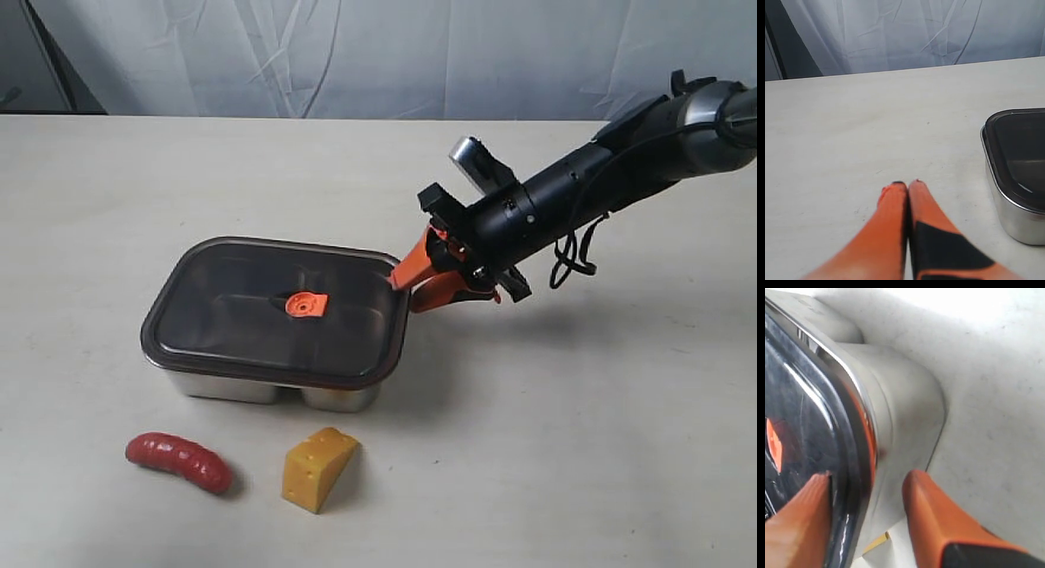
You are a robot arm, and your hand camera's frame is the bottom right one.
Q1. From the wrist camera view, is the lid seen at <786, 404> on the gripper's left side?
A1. Yep.

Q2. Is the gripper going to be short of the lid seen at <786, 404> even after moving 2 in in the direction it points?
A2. Nope.

